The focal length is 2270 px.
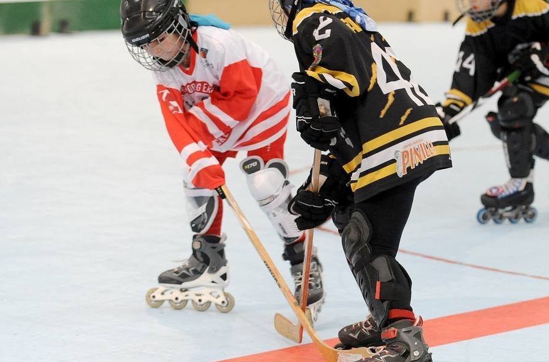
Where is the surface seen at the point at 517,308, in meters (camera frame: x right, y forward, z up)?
(0.84, 7.90, -0.44)

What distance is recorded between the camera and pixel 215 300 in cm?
777

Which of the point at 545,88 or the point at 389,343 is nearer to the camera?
the point at 389,343

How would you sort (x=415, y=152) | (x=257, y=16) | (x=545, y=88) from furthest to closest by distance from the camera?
(x=257, y=16) → (x=545, y=88) → (x=415, y=152)

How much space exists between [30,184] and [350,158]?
4974 millimetres

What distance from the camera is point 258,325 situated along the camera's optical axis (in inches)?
296

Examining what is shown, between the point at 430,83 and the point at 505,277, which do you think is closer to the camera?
the point at 505,277

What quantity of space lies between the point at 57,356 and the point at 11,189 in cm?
429

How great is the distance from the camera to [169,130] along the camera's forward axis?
745 centimetres

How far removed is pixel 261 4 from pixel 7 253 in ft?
53.1

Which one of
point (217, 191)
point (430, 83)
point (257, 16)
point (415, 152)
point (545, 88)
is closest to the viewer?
point (415, 152)

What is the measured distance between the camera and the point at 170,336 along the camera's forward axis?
23.7 ft

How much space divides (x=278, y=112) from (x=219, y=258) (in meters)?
0.58

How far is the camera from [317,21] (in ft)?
20.0

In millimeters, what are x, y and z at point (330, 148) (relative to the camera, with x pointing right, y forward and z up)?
(158, 6473, 94)

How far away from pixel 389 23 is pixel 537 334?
64.5 ft

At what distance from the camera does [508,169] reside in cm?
1101

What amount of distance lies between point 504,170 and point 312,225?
6.06m

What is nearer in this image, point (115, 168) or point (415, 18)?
point (115, 168)

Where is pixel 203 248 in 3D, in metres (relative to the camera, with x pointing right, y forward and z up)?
(-0.25, 8.02, -0.24)

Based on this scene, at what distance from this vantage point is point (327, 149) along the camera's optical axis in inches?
251

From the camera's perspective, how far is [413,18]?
89.6 feet

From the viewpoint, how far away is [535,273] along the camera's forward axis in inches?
348
